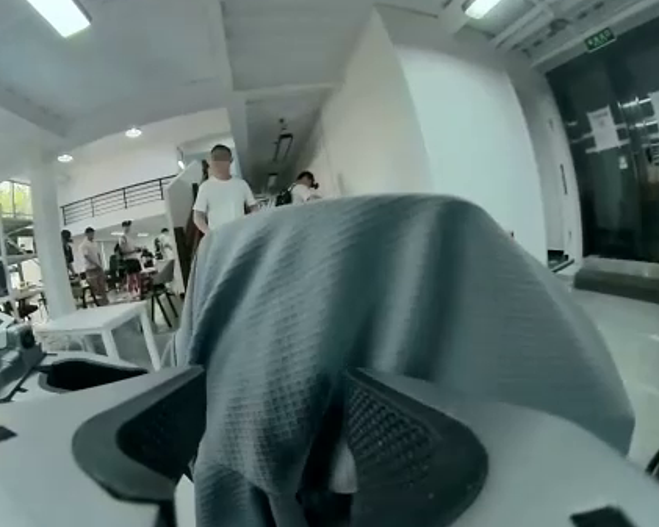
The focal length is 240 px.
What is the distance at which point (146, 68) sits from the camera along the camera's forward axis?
52.60 inches

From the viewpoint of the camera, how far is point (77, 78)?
0.978 m

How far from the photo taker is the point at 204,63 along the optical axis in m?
1.611

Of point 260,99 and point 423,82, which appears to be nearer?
point 423,82

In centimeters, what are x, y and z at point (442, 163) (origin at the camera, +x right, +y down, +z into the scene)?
(84.6, -71.0, 164.2)

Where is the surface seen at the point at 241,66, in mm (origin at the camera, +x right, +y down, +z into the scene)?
(-784, -2029, 1851)

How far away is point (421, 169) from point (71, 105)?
3448mm

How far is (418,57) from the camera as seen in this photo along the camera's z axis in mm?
1547

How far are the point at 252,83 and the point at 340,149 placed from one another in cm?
135.4

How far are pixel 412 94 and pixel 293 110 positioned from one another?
2.180m

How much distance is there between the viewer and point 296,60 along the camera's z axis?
198.7 centimetres

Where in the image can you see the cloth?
[399, 308]

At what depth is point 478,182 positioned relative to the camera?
1.752 metres

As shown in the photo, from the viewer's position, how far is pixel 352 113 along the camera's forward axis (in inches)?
93.82

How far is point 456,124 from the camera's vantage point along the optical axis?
1667mm

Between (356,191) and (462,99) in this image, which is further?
(356,191)

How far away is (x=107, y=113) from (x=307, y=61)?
2.323 meters
